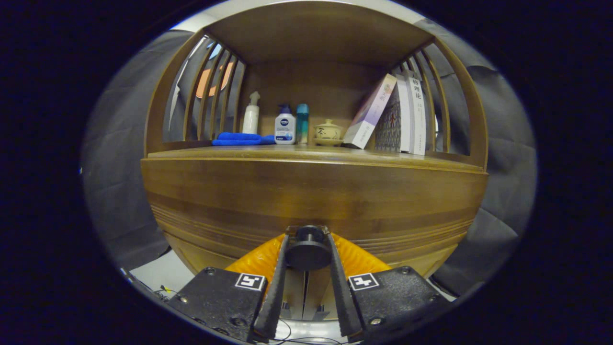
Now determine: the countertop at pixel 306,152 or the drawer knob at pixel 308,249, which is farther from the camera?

The countertop is farther.

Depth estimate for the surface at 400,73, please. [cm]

Estimated at 26.3 cm.

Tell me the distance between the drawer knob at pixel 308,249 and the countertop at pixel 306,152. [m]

approx 0.088 m

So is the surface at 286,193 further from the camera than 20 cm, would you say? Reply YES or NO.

NO

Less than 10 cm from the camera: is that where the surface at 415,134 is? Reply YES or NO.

NO

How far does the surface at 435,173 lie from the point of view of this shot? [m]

Approximately 0.120 m.

